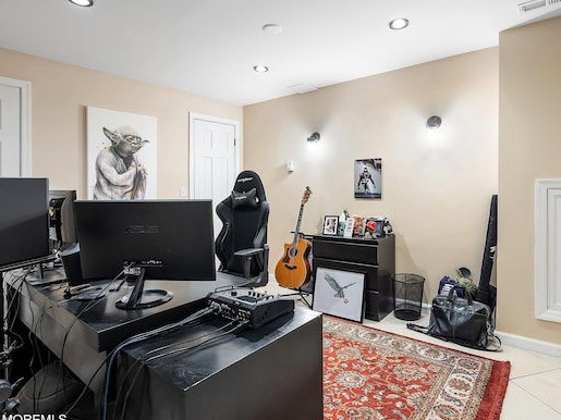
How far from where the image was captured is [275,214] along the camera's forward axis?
4.89 m

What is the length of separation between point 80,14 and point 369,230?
303cm

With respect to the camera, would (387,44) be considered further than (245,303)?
Yes

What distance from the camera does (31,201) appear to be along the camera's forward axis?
1.60 m

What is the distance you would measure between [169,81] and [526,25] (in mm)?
3551

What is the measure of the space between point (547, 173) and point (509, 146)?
340mm

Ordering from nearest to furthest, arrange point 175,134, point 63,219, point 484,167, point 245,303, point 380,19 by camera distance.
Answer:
point 245,303 < point 63,219 < point 380,19 < point 484,167 < point 175,134

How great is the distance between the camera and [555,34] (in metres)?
2.38

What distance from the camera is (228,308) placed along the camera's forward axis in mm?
1372

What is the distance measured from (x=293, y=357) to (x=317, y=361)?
0.55 ft

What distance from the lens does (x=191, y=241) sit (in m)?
1.46

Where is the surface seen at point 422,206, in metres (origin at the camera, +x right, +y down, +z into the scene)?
(1.46, -0.04, 3.43)

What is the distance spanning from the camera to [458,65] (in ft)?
10.2

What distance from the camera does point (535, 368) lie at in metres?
2.28

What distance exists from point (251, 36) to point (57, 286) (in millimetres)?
2301

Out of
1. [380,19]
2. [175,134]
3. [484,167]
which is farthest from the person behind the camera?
[175,134]

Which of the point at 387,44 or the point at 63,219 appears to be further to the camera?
the point at 387,44

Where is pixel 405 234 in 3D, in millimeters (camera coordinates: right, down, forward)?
(1327, 259, 3546)

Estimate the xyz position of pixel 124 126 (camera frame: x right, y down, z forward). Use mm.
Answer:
(-1742, -941, 4031)

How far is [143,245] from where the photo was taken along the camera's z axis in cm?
149

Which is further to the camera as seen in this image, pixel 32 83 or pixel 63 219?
pixel 32 83

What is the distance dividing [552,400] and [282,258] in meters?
2.68

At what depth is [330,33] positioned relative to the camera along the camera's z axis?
2.78 m
